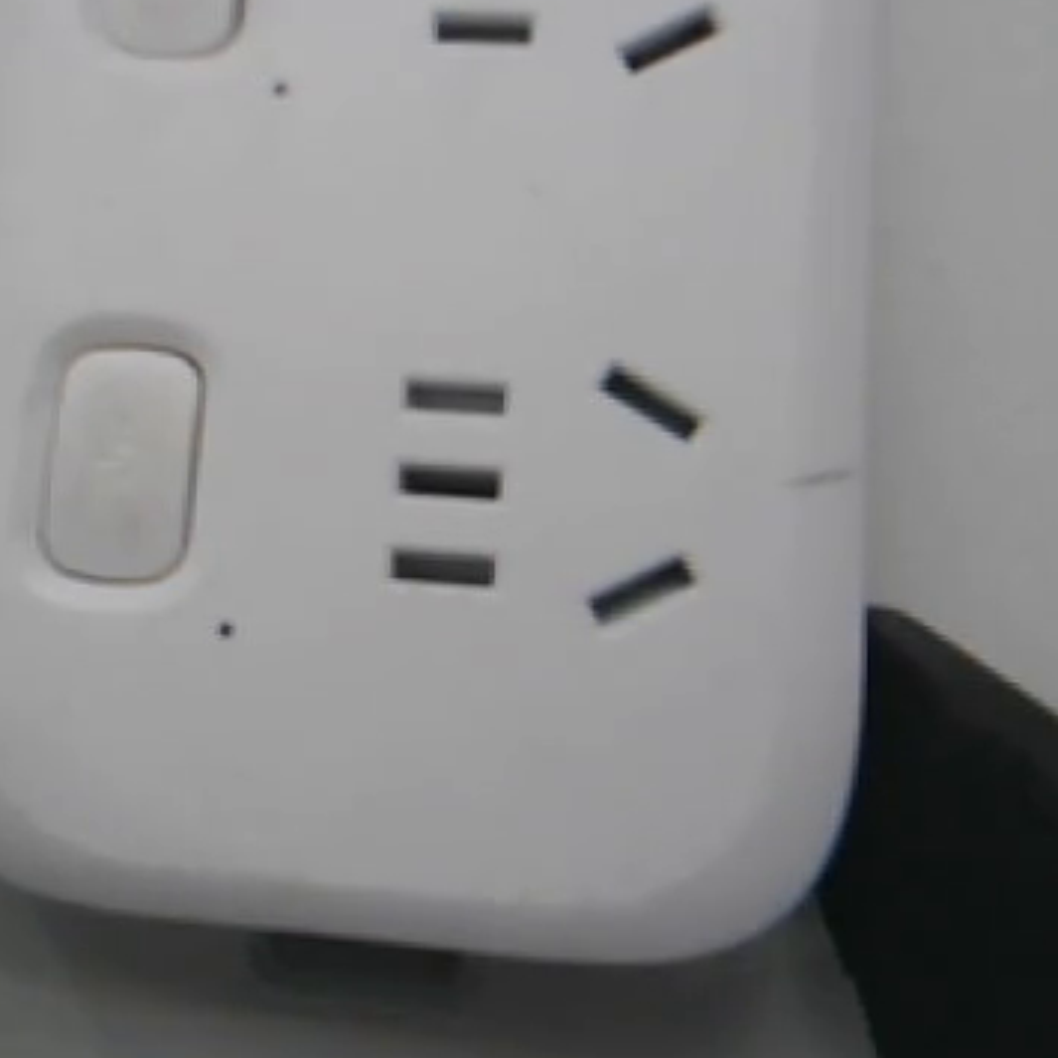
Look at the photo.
Query: Cropping away the half of the image with the switch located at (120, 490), which half would be kept, right or left?
Result: right
Query: Trading the positions of the switch and the power strip, which of them, the power strip or the switch, moves to the right?
Result: the switch
